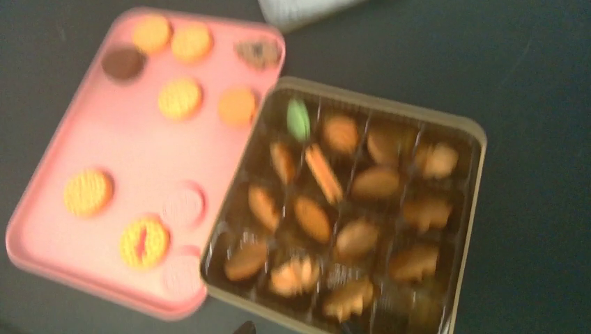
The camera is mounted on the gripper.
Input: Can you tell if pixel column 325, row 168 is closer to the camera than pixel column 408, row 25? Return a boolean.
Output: true
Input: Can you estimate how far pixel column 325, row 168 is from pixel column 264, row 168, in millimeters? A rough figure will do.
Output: 54 mm
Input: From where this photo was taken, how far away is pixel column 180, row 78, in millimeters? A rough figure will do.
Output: 340 mm
